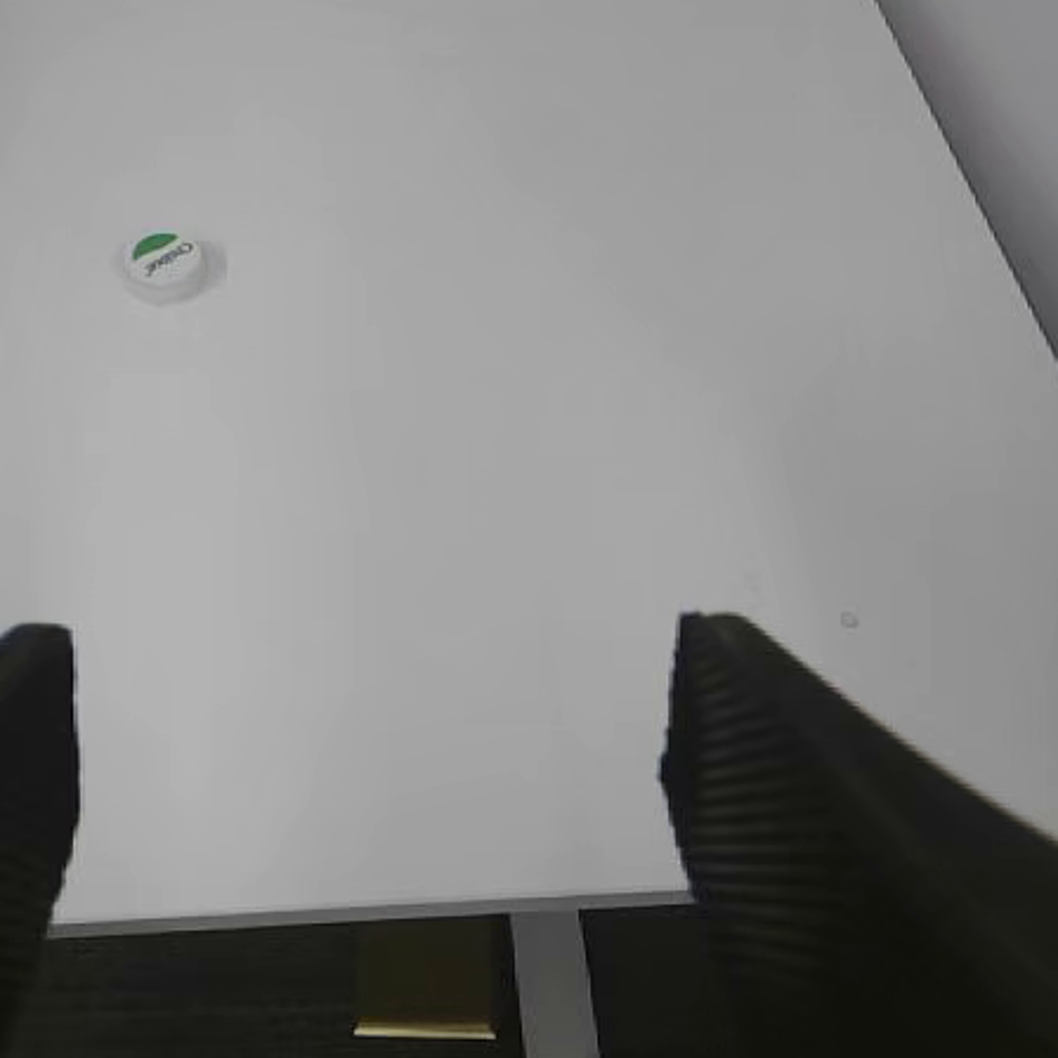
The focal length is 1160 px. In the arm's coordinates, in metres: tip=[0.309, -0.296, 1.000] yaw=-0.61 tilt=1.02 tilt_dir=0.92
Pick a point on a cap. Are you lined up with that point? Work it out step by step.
Cap: pixel (168, 263)
Where the gripper would land if lowered straight down: (312, 1042)
Error right in the picture ≈ -0.061 m
Error up in the picture ≈ 0.274 m
Picture right, in the arm's axes = (cos(yaw), sin(yaw)) = (cos(-0.61), sin(-0.61)) = (0.820, -0.573)
Picture up, in the arm's axes = (-sin(yaw), cos(yaw)) = (0.573, 0.820)
Move = error right × picture right + error up × picture up = -0.061 × (0.820, -0.573) + 0.274 × (0.573, 0.820) = (0.107, 0.260) m
New position = tip + move = (0.309, -0.296) + (0.107, 0.260) = (0.416, -0.036) m
Distance to move = √(0.107² + 0.260²) = 0.281 m
Lined up (within 0.02 m)? 0.281 ≥ 0.02, so no
